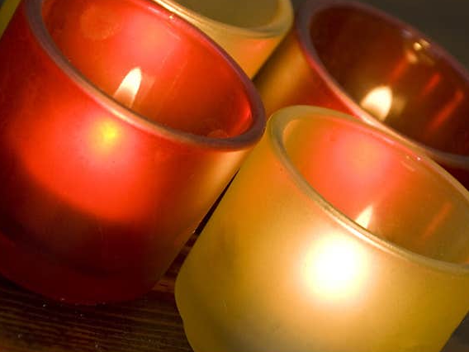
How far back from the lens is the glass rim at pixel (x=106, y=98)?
~37.0 centimeters
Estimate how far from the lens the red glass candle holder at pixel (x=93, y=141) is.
~37.3 centimeters
